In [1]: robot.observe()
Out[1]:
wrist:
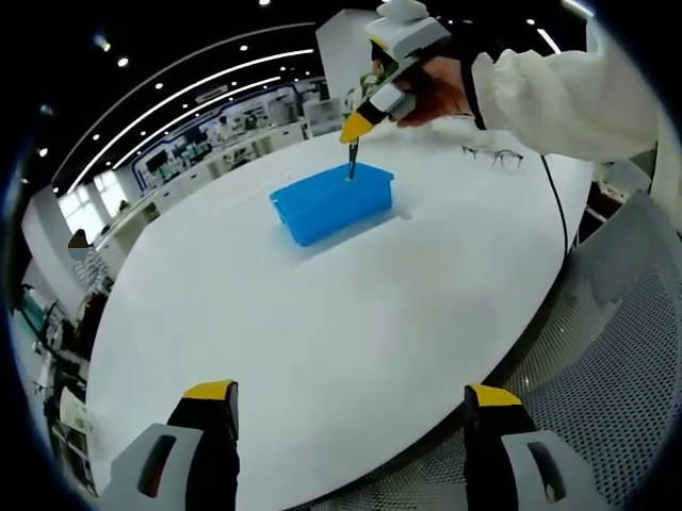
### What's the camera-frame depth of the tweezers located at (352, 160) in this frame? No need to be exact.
about 25 cm

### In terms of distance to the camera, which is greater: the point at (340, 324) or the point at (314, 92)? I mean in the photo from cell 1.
the point at (314, 92)

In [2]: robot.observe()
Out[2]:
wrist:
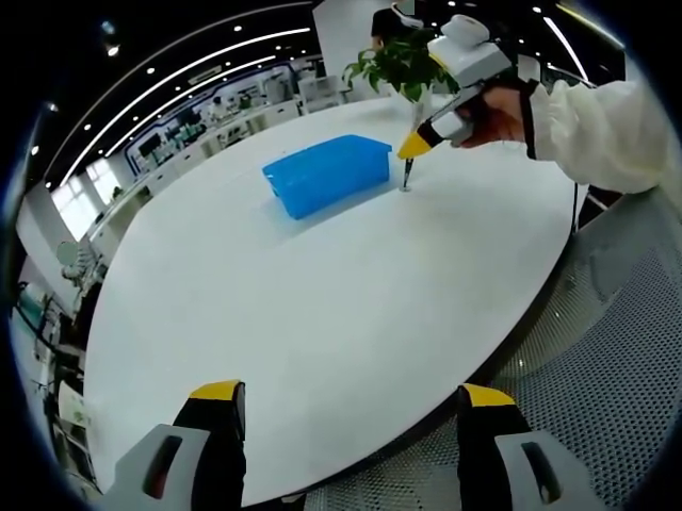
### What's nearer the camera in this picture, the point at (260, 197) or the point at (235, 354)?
the point at (235, 354)

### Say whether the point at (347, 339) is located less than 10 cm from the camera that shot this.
nope

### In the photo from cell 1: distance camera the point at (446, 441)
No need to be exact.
about 12 cm

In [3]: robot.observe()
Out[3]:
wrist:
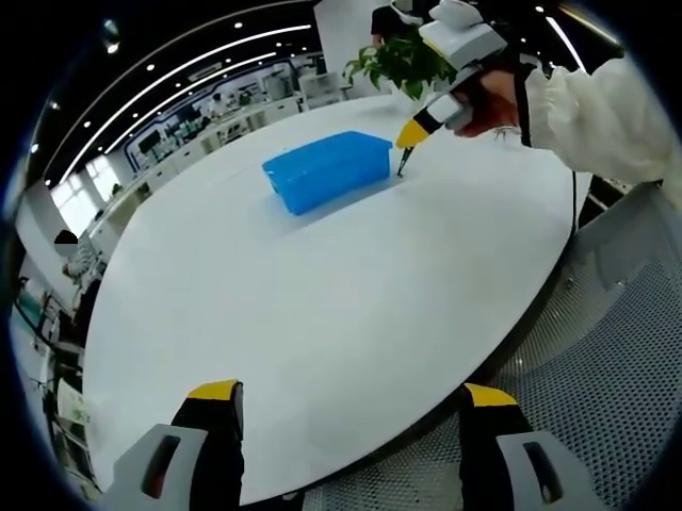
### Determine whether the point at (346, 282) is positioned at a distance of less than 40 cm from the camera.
yep

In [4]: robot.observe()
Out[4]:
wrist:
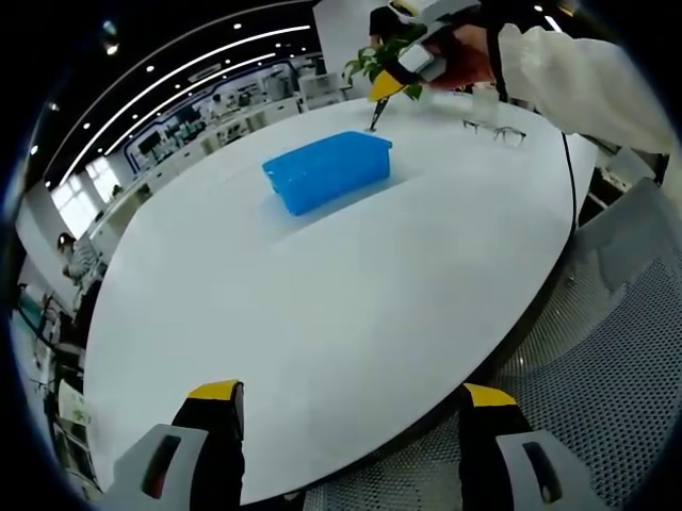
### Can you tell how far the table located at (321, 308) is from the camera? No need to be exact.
about 19 cm

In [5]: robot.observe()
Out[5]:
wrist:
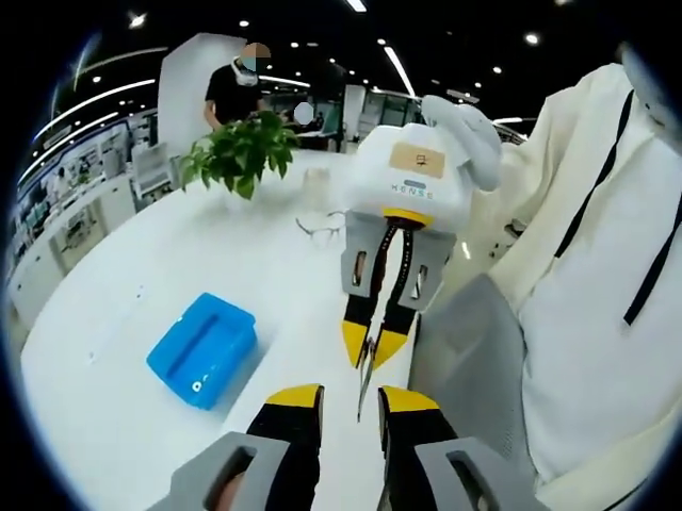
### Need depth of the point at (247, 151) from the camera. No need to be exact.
about 48 cm

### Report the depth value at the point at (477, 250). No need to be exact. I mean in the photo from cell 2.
about 21 cm

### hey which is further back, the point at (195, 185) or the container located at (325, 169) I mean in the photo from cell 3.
the point at (195, 185)

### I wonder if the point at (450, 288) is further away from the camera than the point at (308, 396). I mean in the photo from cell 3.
yep

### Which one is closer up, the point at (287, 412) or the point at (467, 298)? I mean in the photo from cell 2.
the point at (287, 412)

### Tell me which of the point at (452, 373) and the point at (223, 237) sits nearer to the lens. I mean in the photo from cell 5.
the point at (452, 373)

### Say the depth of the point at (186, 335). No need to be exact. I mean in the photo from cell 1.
about 22 cm

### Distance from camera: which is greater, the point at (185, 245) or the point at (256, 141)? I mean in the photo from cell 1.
the point at (256, 141)

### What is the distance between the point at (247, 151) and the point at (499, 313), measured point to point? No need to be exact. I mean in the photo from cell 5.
about 66 cm

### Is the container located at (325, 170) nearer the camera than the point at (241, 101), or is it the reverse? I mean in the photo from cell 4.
the container located at (325, 170)

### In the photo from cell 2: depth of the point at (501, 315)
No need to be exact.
about 16 cm

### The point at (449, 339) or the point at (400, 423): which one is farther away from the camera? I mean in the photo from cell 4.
the point at (449, 339)

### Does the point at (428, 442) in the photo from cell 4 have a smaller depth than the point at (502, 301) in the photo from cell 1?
yep

